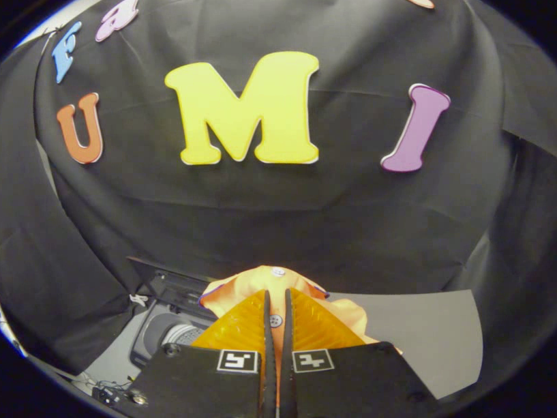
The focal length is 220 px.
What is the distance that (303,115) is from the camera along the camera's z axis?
17.92 inches

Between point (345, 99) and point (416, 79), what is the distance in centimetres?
20.3

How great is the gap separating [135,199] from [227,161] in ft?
1.434

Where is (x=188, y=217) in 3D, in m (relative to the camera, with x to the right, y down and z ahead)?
(-0.307, 0.036, 0.706)

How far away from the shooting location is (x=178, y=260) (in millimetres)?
882

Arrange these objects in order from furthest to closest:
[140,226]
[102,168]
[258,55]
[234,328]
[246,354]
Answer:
[140,226] > [102,168] > [258,55] > [234,328] > [246,354]

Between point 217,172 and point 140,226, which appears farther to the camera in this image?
point 140,226

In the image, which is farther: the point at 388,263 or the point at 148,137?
the point at 388,263

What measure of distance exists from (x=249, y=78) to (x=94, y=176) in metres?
0.768

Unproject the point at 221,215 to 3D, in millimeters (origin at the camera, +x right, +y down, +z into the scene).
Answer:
(-177, 23, 674)

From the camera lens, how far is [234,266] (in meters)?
0.825

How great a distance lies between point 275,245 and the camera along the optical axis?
721mm

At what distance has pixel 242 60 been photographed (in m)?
0.377

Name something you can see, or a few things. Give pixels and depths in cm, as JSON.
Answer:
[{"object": "tabletop", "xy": [425, 337], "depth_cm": 41.0}, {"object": "black open lid", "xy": [171, 284], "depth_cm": 41.4}]

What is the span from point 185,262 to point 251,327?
2.970 feet

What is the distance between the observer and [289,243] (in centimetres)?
70.7

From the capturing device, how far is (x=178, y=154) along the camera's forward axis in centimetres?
56.0

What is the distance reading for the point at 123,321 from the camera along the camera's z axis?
101.9 cm
